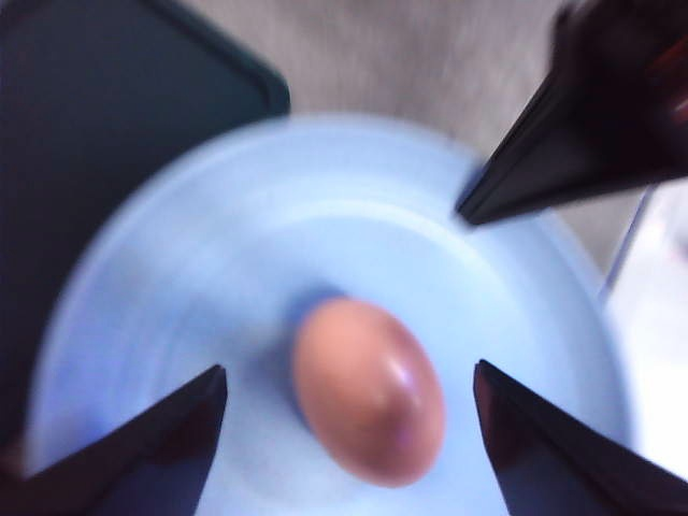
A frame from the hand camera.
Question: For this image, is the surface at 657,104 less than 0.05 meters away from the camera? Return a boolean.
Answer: False

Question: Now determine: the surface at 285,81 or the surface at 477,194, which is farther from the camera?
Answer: surface at 285,81

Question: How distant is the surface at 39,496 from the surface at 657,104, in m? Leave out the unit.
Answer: 0.154

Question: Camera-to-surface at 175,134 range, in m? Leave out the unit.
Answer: 0.276

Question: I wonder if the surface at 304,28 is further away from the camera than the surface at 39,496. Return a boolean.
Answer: True

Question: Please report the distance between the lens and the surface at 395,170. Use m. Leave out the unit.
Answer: 0.232

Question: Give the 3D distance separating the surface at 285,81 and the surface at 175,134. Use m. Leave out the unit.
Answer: 0.077

